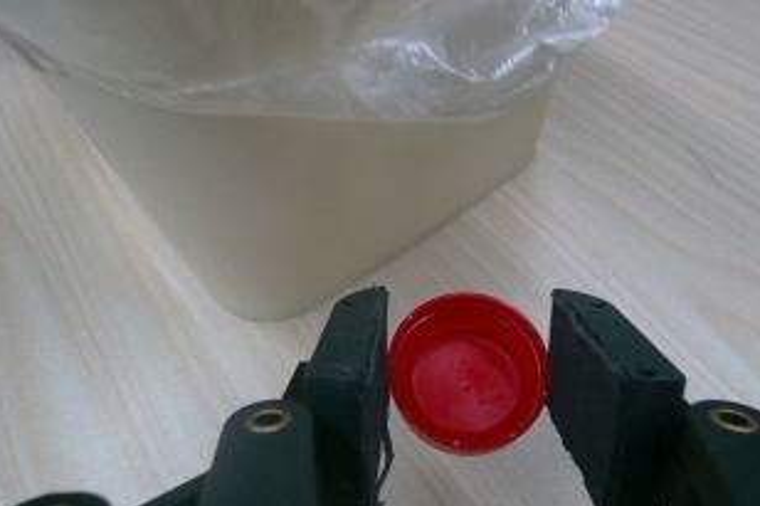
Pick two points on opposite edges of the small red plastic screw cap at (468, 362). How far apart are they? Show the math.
Actual size ≈ 2.7 cm
Opposite edges: (468, 292), (468, 452)
Size in pixels = 452 - 292 = 160 px
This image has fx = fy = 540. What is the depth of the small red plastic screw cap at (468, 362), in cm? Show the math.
Distance = focal length * actual size / size in pixels = 540 * 2.7 / 160 = 9.1 cm
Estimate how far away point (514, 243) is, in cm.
18.7
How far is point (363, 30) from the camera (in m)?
0.101
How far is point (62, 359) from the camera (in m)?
0.164
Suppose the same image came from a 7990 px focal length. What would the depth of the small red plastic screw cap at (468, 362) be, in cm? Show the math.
Distance = focal length * actual size / size in pixels = 7990 * 2.7 / 160 = 134.8 cm
